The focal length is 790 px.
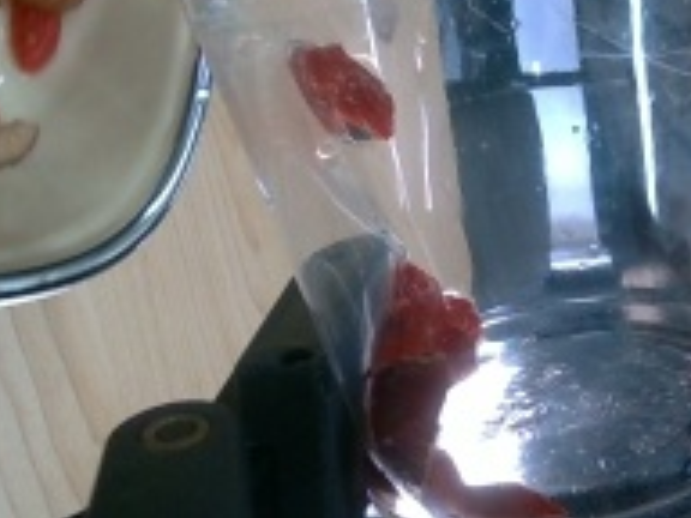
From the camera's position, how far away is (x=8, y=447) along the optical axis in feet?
0.842

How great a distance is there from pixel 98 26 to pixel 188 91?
2.0 centimetres

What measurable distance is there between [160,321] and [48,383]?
52mm

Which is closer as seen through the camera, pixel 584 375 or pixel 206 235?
pixel 584 375

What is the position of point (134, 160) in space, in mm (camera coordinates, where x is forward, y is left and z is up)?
(135, 33, 16)

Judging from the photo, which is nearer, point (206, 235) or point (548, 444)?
point (548, 444)

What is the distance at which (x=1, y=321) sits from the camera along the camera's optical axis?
0.256 m

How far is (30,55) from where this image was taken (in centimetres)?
13.9

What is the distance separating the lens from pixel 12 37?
0.453ft

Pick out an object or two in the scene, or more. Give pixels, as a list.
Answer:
- clear plastic cup (584,210)

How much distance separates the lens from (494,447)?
0.079m

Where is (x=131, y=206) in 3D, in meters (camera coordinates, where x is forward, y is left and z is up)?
(0.128, 0.032, 0.008)

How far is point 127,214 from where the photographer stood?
0.127 metres

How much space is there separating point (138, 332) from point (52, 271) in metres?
0.196

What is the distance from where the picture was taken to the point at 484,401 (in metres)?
0.079

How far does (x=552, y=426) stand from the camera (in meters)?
0.078

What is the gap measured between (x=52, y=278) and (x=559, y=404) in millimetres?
71
